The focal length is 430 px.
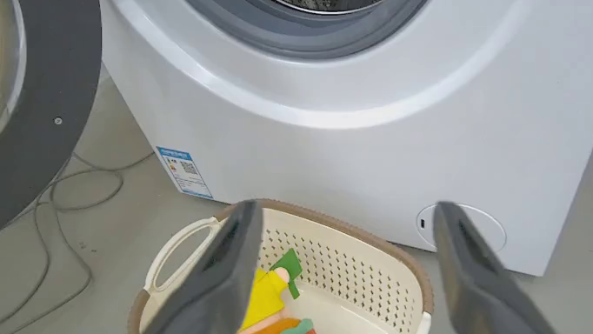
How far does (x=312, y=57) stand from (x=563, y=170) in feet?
0.938

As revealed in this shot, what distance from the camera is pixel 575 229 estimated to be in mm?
597

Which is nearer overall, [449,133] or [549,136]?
[549,136]

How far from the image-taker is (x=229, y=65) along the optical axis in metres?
0.539

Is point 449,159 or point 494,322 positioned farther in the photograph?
point 449,159

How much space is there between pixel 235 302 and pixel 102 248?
0.777m

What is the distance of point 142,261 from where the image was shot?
73.5 cm

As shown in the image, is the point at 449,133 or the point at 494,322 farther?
the point at 449,133

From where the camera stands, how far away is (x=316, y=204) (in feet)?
2.058

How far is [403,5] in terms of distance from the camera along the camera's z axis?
385 mm

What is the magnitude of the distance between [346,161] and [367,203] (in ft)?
0.248

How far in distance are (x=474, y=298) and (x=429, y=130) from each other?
1.262 feet

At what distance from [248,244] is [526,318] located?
5.8 centimetres

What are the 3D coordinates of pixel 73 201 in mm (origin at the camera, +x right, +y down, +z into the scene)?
(-446, 69, 898)

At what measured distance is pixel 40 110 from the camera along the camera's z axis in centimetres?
48.5

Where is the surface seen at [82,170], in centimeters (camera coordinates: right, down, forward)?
(-46.1, 0.7, 96.8)

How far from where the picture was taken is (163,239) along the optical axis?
2.498 ft

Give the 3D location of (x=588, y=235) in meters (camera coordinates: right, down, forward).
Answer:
(0.430, 0.100, 0.585)

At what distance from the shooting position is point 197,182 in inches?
28.97

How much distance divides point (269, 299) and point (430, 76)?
12.41 inches

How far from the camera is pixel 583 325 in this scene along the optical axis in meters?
0.496

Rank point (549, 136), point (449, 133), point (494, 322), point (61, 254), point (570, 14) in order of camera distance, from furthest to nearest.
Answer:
1. point (61, 254)
2. point (449, 133)
3. point (549, 136)
4. point (570, 14)
5. point (494, 322)

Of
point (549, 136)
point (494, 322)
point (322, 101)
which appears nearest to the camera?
point (494, 322)
